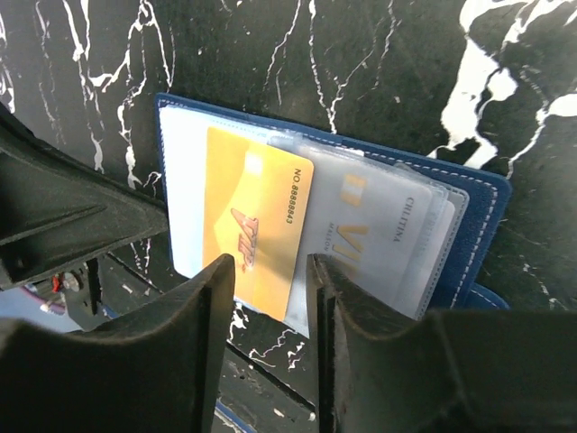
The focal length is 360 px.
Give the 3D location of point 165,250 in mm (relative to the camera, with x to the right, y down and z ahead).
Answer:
(-80, 20, 228)

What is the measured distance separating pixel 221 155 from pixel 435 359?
135mm

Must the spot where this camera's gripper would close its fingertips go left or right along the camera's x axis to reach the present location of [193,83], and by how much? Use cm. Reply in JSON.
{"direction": "left", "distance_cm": 3.7}

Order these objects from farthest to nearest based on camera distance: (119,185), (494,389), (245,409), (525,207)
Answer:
(245,409) > (119,185) > (525,207) > (494,389)

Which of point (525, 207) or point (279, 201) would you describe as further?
point (279, 201)

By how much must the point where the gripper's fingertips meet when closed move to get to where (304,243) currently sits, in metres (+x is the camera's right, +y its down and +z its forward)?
(0.015, -0.007, 0.004)

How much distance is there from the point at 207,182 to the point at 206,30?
6.6cm

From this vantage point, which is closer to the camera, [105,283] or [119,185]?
[119,185]

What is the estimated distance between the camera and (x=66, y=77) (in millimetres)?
218

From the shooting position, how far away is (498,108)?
0.107 m

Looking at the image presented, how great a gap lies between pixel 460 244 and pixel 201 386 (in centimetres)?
9.4

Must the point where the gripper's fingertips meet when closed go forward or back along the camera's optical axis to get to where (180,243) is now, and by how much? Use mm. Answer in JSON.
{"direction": "forward", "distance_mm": 47}

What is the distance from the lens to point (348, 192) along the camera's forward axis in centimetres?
13.2

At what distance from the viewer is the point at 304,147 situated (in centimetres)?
13.8

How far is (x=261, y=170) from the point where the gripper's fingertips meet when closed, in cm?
3.7

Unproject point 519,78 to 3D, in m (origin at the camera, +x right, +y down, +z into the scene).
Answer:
(0.067, -0.041, 0.102)

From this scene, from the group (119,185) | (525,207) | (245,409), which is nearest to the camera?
(525,207)

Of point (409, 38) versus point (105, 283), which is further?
point (105, 283)

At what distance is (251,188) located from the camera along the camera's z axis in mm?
155

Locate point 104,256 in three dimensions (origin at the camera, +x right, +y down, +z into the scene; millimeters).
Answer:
(-150, 30, 287)

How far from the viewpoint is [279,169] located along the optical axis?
0.144 metres

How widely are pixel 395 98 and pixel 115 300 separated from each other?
284 mm

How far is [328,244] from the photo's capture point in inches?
5.74

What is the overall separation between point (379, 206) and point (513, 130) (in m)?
0.047

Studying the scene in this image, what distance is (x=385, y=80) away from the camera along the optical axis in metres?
0.121

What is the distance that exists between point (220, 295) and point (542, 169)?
0.354ft

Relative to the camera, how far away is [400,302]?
0.445 ft
